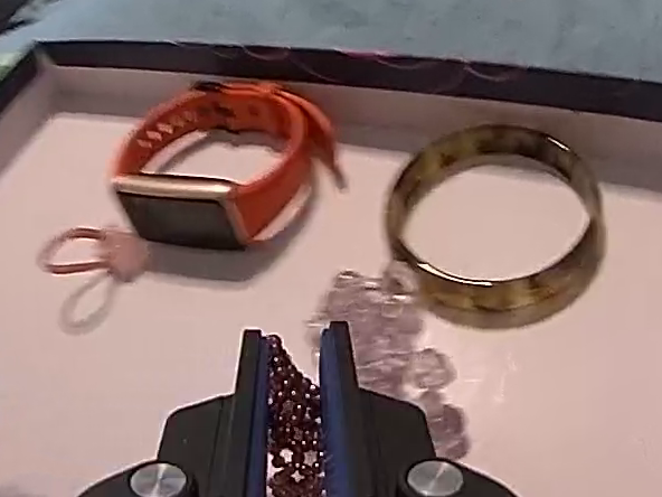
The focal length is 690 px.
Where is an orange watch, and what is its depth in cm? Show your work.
Pixel: (200, 212)
Edges: (129, 219), (320, 110)
Apparent span = √((320 − 129)² + (219 − 110)²) = 220 px
Actual span ≈ 6.9 cm
Depth = focal length × actual span / apparent span = 690 × 6.9 / 220 = 21.6 cm
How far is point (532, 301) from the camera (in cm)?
16.8
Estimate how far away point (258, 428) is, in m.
0.094
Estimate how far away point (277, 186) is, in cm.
20.3
